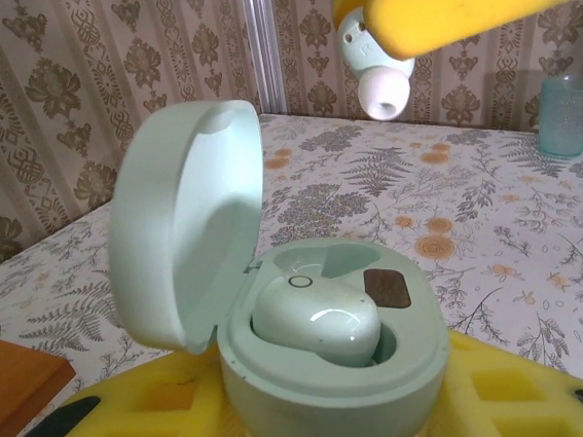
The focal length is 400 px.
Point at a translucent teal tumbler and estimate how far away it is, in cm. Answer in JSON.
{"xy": [573, 100], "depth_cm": 50.6}
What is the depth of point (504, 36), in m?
0.64
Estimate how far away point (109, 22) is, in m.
0.55
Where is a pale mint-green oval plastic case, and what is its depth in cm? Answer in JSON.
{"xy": [188, 277], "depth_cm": 7.1}
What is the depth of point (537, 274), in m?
0.36
